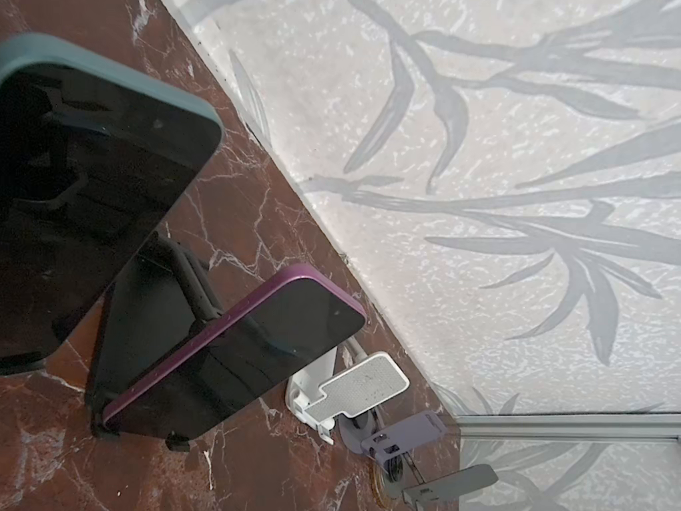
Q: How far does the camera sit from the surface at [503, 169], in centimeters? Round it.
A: 50
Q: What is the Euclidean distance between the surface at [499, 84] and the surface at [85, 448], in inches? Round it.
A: 17
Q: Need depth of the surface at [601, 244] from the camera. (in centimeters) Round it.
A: 56
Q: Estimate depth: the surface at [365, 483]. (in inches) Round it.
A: 20
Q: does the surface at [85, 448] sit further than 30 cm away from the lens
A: nope
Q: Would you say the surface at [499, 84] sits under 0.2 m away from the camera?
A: nope
